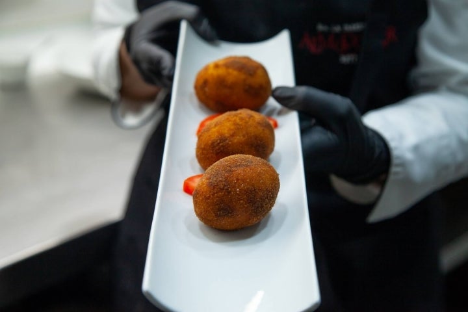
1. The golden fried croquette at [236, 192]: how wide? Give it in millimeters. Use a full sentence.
To grasp the golden fried croquette at [236, 192], the gripper must open about 72 millimetres.
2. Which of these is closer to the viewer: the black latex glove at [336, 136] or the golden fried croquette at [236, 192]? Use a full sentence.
Out of the black latex glove at [336, 136] and the golden fried croquette at [236, 192], closest to the camera is the golden fried croquette.
